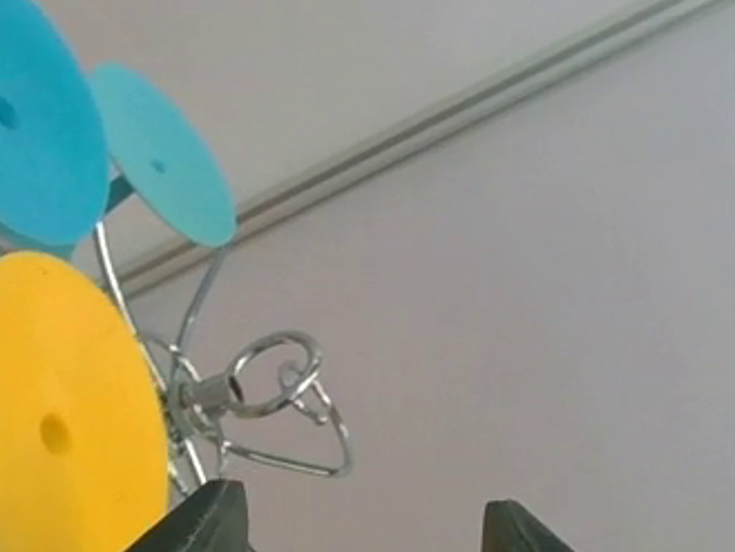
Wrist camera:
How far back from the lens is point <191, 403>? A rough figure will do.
Close to 11 inches.

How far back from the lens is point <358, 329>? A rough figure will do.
Close to 37 inches.

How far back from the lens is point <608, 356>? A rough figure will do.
Close to 34 inches.

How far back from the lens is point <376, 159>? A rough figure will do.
Close to 38 inches.

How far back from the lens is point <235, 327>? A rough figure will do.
Close to 39 inches.

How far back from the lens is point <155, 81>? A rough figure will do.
Close to 30 inches.

